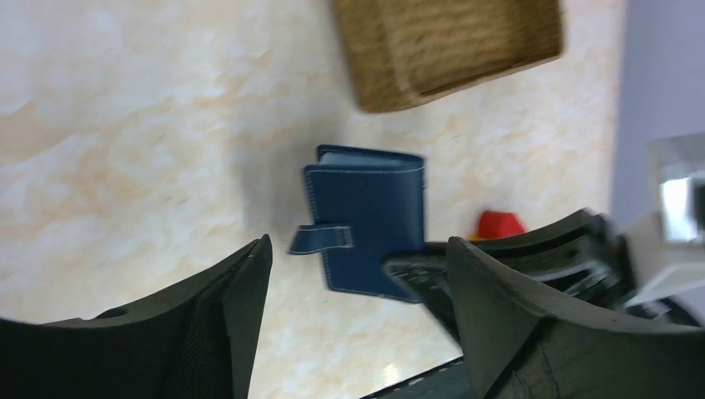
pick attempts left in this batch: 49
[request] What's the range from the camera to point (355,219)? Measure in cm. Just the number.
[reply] 23.0
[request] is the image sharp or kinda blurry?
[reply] It's fairly soft and blurry overall.
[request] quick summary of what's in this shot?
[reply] A dark blue wallet-like item with light stitching and a small tab sits on a pale mottled surface, with dark gripper fingers in the foreground, part of a brown tray or box at the top and a small red object off to the right.
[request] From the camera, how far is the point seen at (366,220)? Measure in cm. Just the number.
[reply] 22.9
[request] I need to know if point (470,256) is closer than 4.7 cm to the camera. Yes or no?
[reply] No
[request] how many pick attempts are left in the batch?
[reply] There are 49 pick attempts left.
